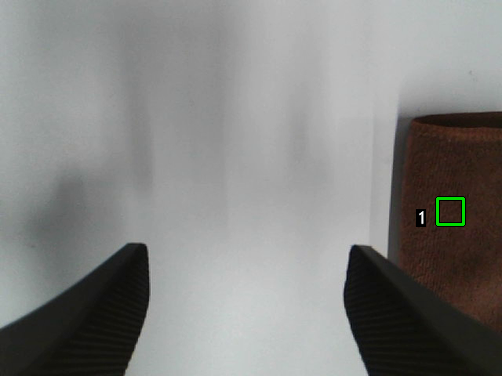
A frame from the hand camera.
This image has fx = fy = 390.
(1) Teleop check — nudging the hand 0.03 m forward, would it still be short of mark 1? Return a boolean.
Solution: True
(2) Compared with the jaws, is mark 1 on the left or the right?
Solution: Right
